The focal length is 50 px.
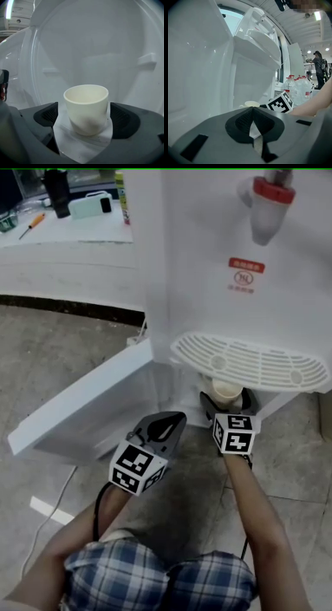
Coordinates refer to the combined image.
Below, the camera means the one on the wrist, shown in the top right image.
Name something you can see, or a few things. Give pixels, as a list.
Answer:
- cup (252,104)

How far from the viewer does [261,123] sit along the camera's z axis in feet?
0.23

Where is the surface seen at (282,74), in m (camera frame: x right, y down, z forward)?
(1.167, -0.274, 1.524)

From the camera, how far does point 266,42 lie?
0.14 m

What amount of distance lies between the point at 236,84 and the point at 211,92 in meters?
0.18

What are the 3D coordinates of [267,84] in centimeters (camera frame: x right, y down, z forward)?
(10.8, 1.7, 28.8)

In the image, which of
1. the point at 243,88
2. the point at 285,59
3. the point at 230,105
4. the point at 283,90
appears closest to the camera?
the point at 230,105

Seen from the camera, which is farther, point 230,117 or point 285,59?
point 285,59

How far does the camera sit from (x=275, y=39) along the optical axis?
273 mm

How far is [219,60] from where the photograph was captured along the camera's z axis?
0.09m

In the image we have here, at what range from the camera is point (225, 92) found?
0.368ft

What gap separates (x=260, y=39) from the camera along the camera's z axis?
0.406 feet

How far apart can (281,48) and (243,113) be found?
8.005 feet

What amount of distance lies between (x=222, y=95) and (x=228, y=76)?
48 mm

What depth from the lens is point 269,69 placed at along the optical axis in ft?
0.85

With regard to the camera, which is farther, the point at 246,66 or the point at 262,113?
the point at 246,66

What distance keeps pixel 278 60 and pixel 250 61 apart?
16.2cm

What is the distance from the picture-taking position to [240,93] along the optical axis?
286 millimetres
